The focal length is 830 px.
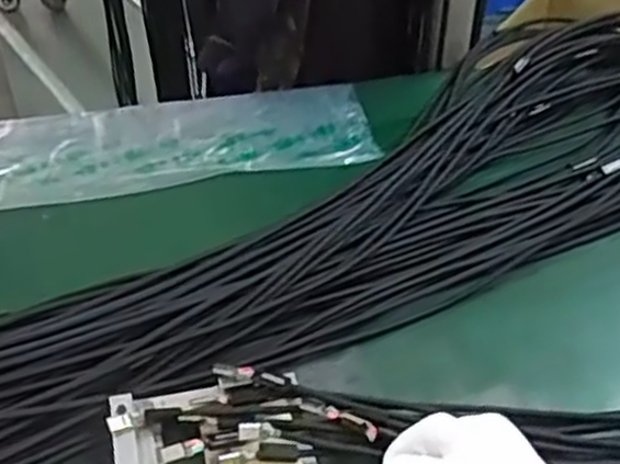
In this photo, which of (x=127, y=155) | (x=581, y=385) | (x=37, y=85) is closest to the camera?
(x=581, y=385)

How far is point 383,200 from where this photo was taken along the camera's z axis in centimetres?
52.6

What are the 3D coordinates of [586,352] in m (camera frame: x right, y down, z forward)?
(0.159, 0.070, 0.479)

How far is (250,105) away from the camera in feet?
2.112

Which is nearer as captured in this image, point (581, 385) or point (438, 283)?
point (581, 385)

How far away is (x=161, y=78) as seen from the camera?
107.7cm

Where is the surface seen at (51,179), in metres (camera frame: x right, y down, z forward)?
(-0.180, -0.036, 0.575)

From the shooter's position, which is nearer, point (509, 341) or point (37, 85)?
point (509, 341)

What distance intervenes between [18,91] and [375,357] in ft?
5.012

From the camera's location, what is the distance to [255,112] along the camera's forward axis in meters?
0.635

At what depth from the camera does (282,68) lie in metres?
0.677

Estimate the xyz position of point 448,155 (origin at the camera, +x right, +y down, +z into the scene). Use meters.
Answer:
(0.091, -0.050, 0.557)

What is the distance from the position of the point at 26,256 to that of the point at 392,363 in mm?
249

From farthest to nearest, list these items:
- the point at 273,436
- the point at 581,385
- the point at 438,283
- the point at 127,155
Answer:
the point at 127,155 → the point at 438,283 → the point at 581,385 → the point at 273,436

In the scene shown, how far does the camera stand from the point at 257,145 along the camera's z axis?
0.604 m

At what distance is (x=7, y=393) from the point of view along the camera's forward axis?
16.88 inches

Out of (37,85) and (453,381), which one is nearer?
(453,381)

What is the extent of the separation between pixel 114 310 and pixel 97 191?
0.120 m

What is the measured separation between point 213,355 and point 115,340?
0.055m

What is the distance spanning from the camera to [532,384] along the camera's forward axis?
46.0cm

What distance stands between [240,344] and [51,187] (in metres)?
0.198

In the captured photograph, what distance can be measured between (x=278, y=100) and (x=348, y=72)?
6.3 centimetres

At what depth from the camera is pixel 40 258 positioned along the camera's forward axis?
0.538 meters
